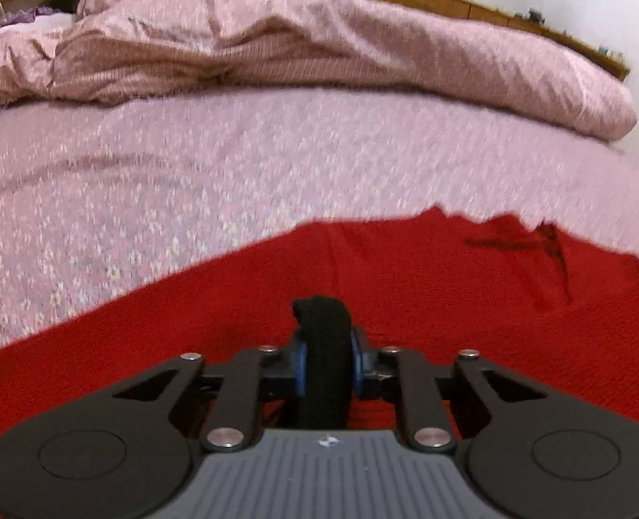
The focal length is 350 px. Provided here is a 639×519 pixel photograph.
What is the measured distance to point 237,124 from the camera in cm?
41.1

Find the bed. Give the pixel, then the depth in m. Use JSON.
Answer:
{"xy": [189, 181], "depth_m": 0.303}

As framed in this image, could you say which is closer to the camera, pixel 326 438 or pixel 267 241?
pixel 326 438

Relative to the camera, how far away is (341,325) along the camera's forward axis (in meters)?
0.135

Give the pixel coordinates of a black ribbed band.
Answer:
[325,350]

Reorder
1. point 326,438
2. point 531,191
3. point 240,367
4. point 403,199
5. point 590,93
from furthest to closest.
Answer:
point 590,93
point 531,191
point 403,199
point 240,367
point 326,438

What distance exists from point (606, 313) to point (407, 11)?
0.570 meters

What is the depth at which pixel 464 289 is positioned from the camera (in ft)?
0.732

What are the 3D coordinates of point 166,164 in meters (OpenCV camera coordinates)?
(-0.155, -0.095, 0.323)

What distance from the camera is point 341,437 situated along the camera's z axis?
0.062 meters

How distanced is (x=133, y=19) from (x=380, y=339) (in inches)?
23.73

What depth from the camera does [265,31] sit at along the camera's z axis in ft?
1.484

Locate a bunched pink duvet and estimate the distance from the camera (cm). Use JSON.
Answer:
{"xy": [330, 50], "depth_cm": 49.7}

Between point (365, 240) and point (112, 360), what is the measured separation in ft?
0.592

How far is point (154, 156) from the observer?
0.334 meters

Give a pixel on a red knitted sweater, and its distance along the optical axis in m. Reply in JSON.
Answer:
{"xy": [423, 293], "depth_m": 0.213}

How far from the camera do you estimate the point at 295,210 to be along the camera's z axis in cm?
29.0

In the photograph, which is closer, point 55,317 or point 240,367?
point 240,367

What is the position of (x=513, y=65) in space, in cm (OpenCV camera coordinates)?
(38.5, -38.4, 54.1)

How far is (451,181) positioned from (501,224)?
0.096m

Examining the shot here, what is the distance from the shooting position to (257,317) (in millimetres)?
186
